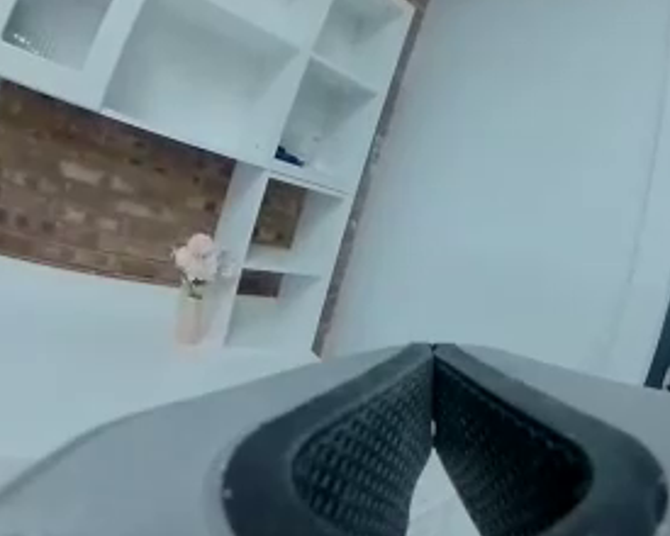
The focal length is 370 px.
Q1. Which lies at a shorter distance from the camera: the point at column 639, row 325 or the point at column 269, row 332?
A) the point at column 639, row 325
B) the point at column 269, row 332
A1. A

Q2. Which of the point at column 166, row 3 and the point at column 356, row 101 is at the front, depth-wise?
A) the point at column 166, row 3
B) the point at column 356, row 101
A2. A

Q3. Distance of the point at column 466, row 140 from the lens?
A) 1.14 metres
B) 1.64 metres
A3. A

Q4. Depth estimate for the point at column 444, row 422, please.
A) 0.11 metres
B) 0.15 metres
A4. A

